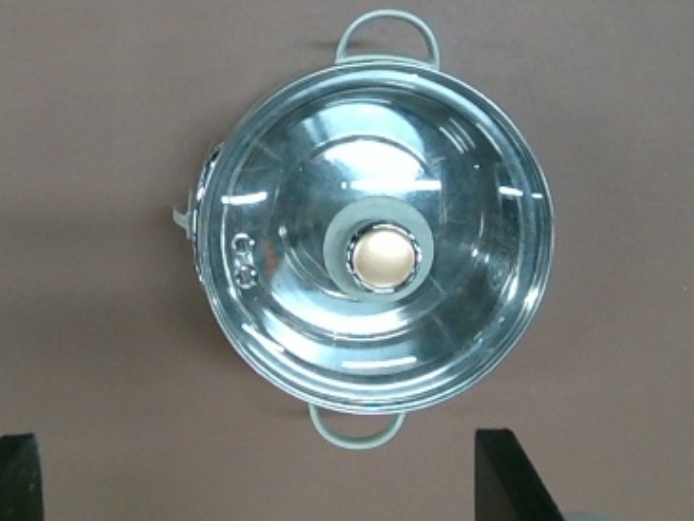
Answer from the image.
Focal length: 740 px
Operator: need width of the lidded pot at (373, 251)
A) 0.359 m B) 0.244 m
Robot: B) 0.244 m
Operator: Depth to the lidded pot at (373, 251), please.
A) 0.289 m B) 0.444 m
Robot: B) 0.444 m
